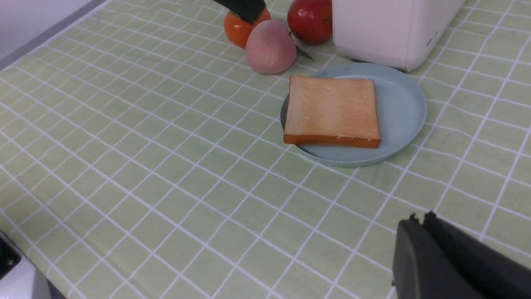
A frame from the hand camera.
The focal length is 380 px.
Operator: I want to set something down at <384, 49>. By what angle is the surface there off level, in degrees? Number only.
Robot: 87
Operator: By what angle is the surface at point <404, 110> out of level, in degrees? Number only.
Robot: 11
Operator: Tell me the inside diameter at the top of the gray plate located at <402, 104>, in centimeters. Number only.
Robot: 18
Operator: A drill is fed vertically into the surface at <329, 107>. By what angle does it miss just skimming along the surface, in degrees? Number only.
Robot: 85
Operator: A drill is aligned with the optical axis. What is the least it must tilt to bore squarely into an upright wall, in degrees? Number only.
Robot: 46
